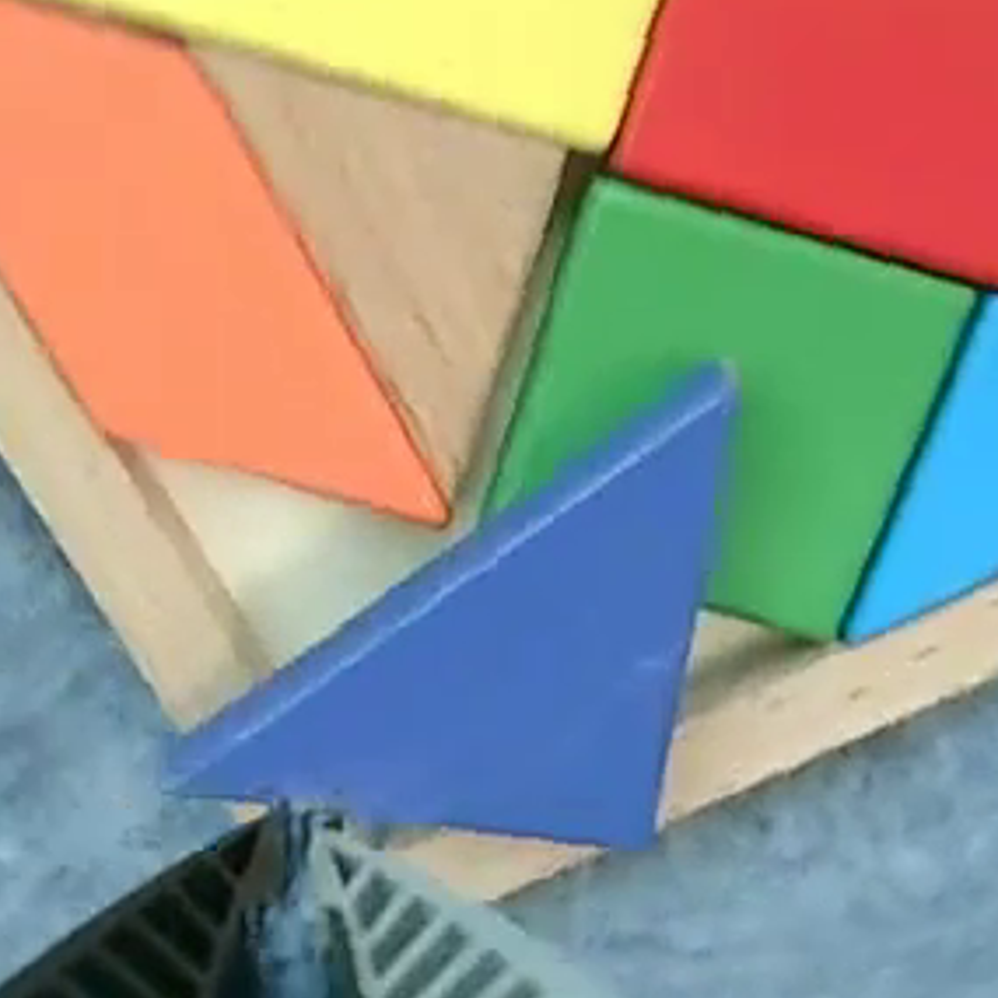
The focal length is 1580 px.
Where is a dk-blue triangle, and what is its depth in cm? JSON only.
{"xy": [506, 695], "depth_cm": 14.4}
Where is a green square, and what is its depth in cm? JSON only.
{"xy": [831, 337], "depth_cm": 14.0}
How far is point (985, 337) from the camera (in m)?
0.14
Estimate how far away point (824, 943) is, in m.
0.17
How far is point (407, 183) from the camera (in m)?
0.14
